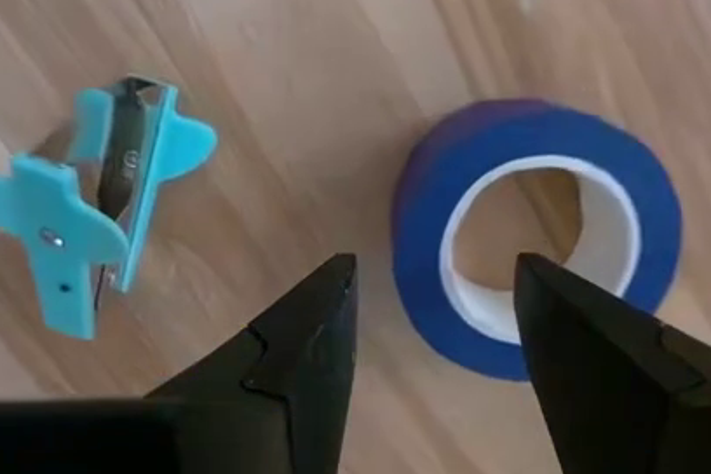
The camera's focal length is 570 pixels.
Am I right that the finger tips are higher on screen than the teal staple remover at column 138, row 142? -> No.
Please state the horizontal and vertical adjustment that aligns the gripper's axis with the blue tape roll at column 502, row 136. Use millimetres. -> It's 11mm right and 24mm up.
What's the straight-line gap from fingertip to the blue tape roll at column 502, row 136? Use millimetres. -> Distance is 30mm.
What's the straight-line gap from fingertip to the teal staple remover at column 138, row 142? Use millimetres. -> Distance is 76mm.
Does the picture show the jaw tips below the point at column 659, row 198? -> Yes.
